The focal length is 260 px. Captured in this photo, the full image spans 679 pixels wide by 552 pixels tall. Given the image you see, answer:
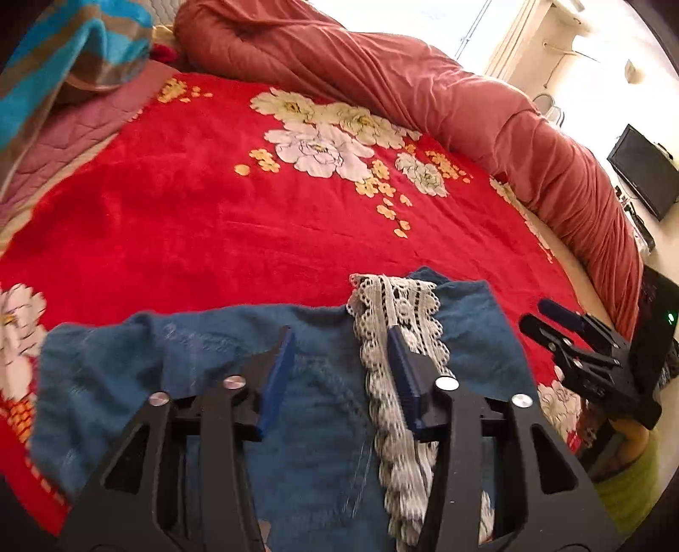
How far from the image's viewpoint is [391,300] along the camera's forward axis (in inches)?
6.36

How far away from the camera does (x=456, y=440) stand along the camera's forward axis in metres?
0.049

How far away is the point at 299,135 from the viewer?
339mm

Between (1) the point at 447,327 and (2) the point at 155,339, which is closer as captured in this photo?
(2) the point at 155,339

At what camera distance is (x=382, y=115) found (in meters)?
0.500

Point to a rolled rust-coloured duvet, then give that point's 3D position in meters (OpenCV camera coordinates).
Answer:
[425,102], at (0.194, -0.380, 0.478)

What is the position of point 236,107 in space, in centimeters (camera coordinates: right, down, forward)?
(-16.8, -26.8, 34.3)

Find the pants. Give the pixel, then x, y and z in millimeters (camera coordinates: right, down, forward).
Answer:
(306, 404), at (-18, 72, 128)

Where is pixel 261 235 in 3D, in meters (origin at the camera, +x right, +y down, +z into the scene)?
(-0.064, -0.029, 0.208)

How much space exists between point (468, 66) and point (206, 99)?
10.465 feet

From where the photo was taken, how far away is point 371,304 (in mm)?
158

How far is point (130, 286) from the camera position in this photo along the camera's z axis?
0.139 meters

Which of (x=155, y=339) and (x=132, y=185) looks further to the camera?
(x=132, y=185)

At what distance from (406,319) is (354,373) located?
47 mm

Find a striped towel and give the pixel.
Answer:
[64, 47]

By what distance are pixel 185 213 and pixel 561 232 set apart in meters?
0.961

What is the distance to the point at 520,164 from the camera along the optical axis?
0.565m

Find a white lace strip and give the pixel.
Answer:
(379, 335)

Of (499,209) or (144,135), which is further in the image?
(499,209)

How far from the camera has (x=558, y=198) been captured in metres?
0.552

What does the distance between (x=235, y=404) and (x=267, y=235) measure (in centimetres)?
16.1
